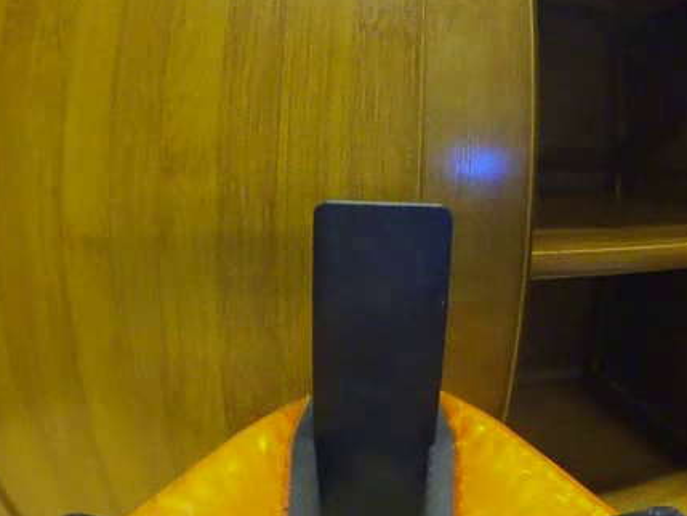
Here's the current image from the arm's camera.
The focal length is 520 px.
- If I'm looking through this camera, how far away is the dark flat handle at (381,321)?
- 0.126 m
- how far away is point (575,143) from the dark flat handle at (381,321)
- 0.500 m
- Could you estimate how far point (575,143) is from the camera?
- 0.526 m
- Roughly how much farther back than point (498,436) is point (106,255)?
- 0.057 m
